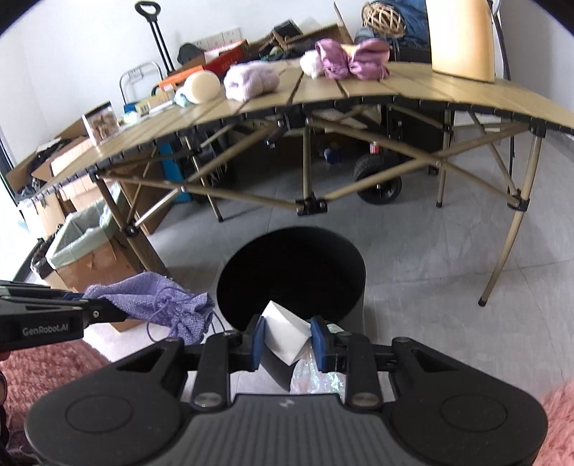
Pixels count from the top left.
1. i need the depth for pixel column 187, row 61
94.1 cm.
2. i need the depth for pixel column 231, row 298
41.4 cm.
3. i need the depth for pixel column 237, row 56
78.4 cm.
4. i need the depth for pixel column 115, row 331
71.4 cm.
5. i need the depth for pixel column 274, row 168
126.6 cm.
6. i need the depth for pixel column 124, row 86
109.1 cm.
